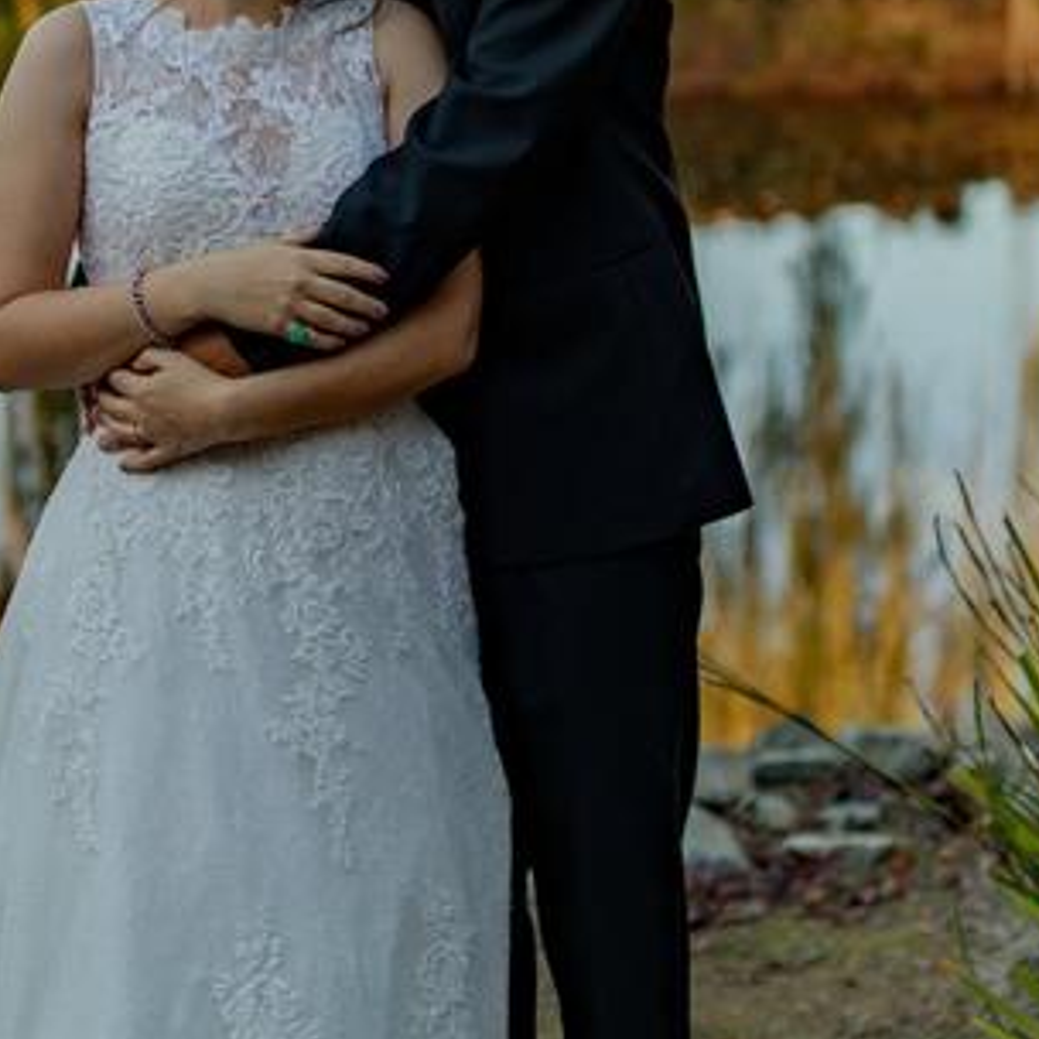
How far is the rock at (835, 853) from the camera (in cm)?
538.7
